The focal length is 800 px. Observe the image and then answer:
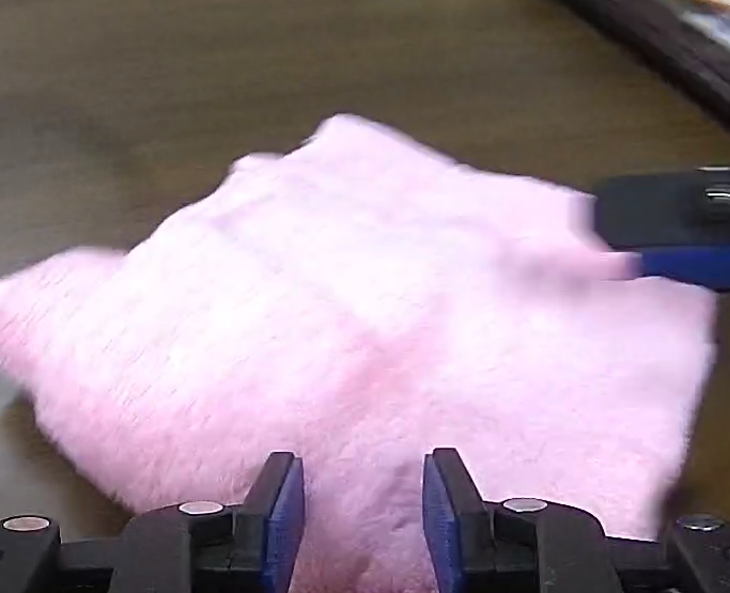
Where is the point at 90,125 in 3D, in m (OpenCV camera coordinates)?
(-0.114, -0.071, 0.313)

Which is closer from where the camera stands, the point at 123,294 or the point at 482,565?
the point at 482,565

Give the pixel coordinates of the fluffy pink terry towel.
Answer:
[353,309]

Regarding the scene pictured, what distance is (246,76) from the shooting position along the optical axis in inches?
14.15

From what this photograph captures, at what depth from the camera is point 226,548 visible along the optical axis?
4.14 inches

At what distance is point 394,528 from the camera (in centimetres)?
14.8

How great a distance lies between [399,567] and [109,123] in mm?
240

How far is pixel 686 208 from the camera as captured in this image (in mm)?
178

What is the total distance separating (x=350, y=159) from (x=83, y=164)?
0.104 m

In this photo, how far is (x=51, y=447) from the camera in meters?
0.202

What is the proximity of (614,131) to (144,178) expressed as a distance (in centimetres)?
22.5

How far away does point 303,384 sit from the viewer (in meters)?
0.168

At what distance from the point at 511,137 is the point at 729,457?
180 mm

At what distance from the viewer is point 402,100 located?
36.3 cm

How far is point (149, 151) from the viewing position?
304mm

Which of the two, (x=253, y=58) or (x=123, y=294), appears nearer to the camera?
(x=123, y=294)

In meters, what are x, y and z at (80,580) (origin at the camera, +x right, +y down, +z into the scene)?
(-0.036, 0.036, 0.092)

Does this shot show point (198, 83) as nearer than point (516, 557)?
No
